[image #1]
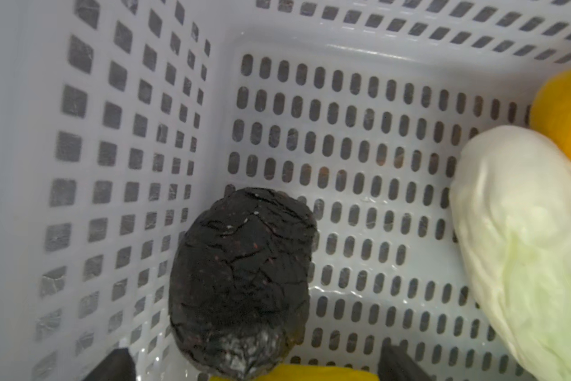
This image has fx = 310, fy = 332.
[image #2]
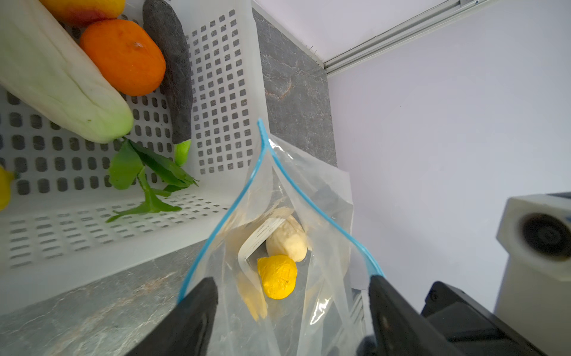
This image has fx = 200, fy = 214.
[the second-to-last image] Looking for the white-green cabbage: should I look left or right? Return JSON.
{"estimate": "right"}
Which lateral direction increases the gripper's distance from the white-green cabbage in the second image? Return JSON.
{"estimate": "right"}
